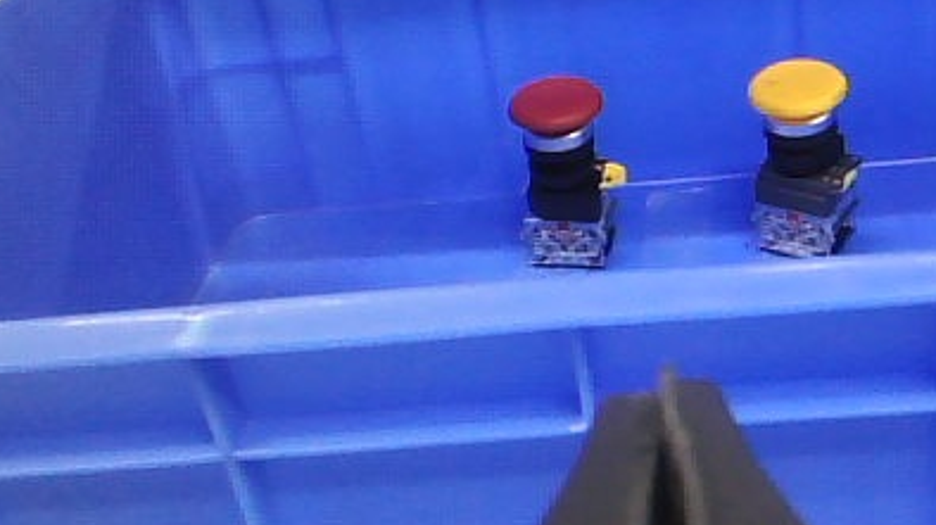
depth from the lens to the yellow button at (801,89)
17.9 in
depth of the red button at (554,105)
18.6 in
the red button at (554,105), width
1.5 in
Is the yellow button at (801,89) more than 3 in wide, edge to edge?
nope
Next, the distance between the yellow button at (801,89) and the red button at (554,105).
3.9 in
